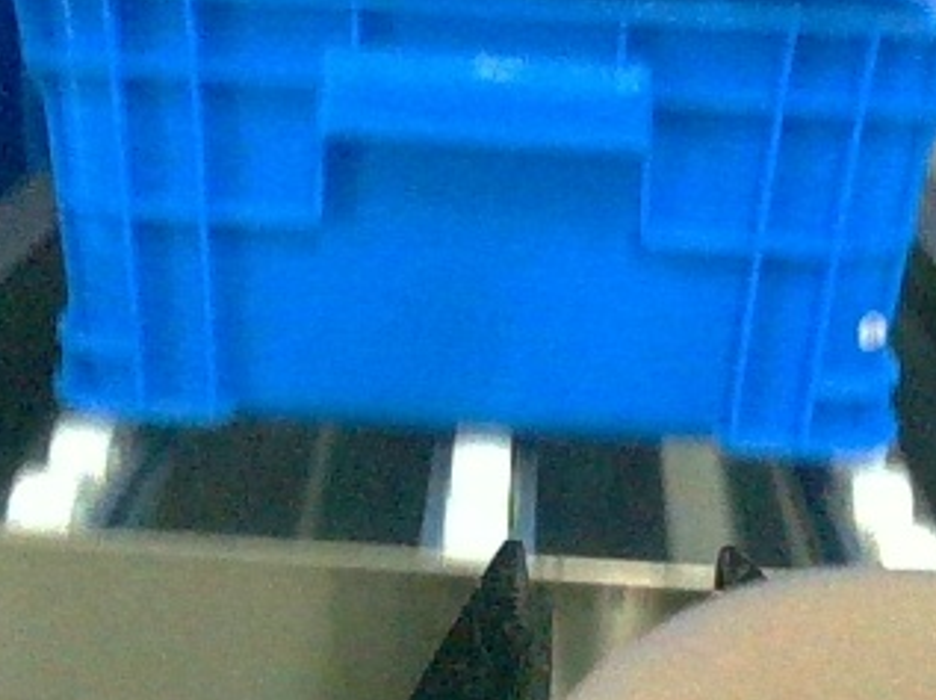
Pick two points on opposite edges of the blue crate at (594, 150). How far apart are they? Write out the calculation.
Actual span ≈ 28.6 cm
Edge pixels: (52, 124), (922, 167)
Apparent span = sqrt((922 - 52)^2 + (167 - 124)^2) = 871 px
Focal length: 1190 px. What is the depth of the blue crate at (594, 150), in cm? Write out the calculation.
Depth = focal length * actual span / apparent span = 1190 * 28.6 / 871 = 39.1 cm
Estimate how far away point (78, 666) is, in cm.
34.8
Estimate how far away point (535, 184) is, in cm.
38.4
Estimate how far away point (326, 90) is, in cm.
35.3
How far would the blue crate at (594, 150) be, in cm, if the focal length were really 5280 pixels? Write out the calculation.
Depth = focal length * actual span / apparent span = 5280 * 28.6 / 871 = 173.4 cm
